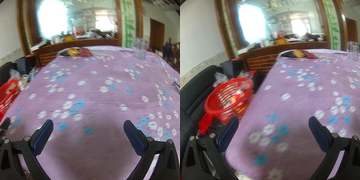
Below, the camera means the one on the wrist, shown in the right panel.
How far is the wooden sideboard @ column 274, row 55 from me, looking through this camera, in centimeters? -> About 96.5 cm.
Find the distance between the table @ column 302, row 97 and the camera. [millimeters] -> Roughly 229 mm.
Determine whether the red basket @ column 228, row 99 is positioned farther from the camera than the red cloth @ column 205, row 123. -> no
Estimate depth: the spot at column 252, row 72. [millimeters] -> It's 1085 mm away.
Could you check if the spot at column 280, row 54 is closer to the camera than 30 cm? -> no
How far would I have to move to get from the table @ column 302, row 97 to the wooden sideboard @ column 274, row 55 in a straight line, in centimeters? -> Straight line: 85.7 cm.
